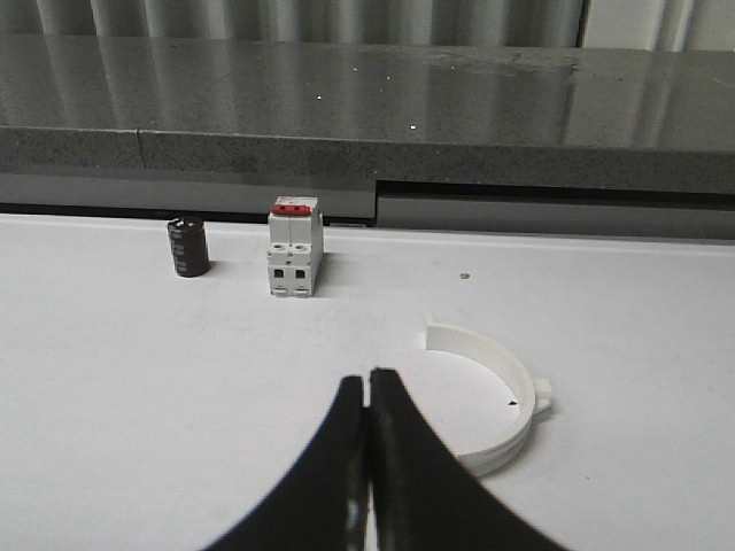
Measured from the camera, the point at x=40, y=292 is 0.48m away.
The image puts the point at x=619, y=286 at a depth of 0.50m.
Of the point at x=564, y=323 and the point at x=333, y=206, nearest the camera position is the point at x=564, y=323.
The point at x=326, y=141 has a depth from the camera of 0.53m.
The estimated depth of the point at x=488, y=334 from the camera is 0.43m.
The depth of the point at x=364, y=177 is 0.55m.
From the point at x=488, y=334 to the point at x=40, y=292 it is 0.37m.
